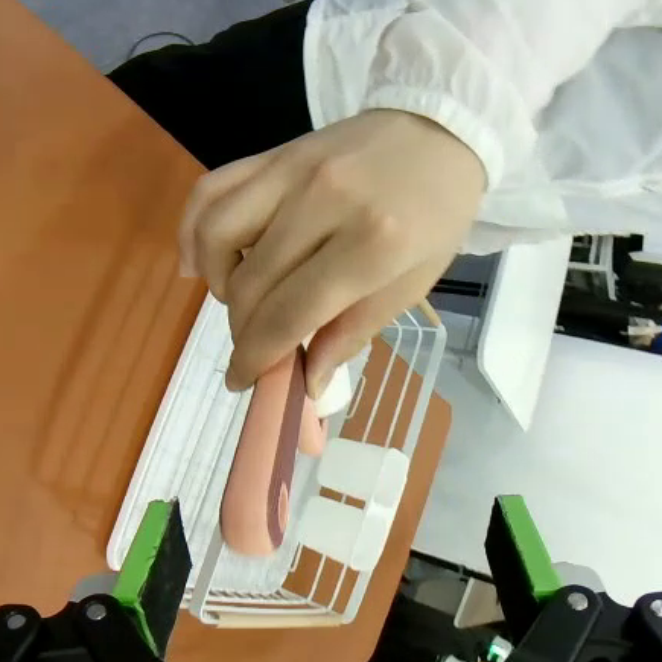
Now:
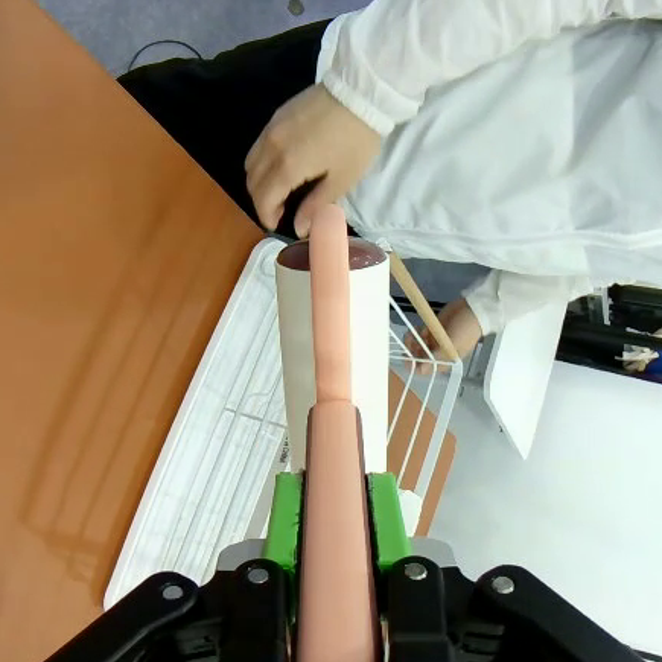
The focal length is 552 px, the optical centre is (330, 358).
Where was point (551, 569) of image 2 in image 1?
[554, 539]
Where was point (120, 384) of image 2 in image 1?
[119, 348]
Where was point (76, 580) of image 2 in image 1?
[82, 530]
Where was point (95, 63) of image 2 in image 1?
[82, 59]
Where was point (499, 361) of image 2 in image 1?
[493, 330]
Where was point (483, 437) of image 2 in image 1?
[485, 411]
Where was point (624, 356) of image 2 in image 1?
[629, 331]
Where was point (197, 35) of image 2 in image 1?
[190, 26]
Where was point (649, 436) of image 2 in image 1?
[648, 405]
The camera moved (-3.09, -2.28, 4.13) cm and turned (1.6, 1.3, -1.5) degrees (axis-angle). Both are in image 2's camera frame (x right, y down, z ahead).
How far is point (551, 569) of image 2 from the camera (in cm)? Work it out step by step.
Match in image 1: (554, 539)
Lens distortion: too large to triangulate
Estimated depth ≈ 148.4 cm
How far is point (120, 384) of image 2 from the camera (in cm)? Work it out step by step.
Match in image 1: (119, 348)
Lens distortion: too large to triangulate
Estimated depth ≈ 44.4 cm
